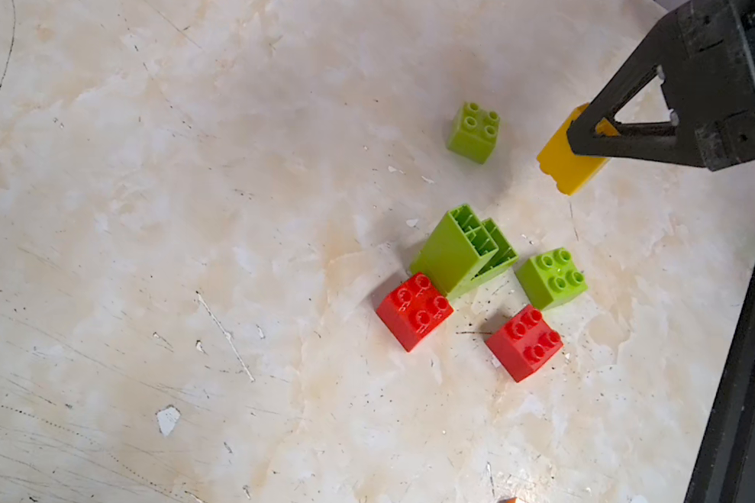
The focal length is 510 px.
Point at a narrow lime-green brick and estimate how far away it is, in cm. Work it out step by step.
Pixel: (552, 281)
Edges: (525, 291), (576, 266)
Apparent span = √((576 − 525)² + (291 − 266)²) = 57 px
Real span ≈ 3.7 cm
Distance = focal length × real span / apparent span = 510 × 3.7 / 57 = 33.1 cm
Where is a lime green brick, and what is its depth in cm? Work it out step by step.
Pixel: (460, 246)
Edges: (432, 233), (479, 271)
Apparent span = √((479 − 432)² + (271 − 233)²) = 60 px
Real span ≈ 3.4 cm
Distance = focal length × real span / apparent span = 510 × 3.4 / 60 = 28.9 cm
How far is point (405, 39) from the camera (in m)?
0.434
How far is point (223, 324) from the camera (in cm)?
28.6
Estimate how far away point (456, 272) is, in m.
0.296
